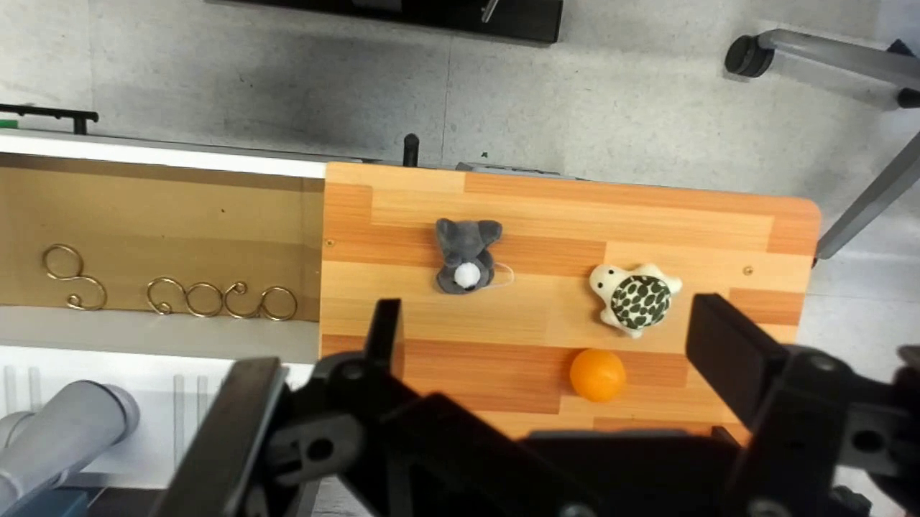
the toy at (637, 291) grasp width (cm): 6.4
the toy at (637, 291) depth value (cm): 40.8
